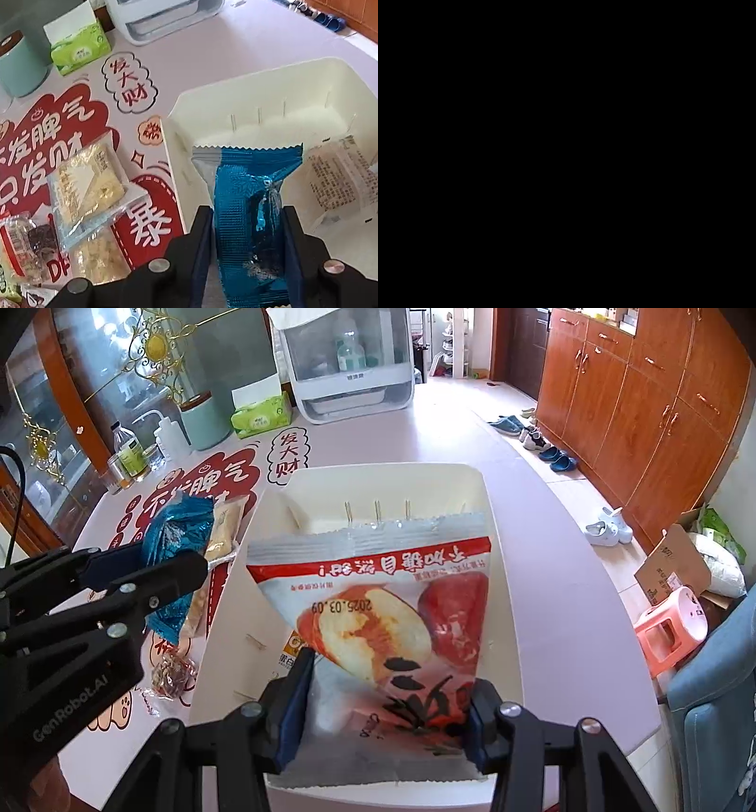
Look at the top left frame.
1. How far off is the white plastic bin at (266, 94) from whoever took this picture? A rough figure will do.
33cm
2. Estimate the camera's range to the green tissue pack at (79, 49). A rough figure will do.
54cm
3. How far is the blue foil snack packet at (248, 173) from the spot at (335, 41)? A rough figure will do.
49cm
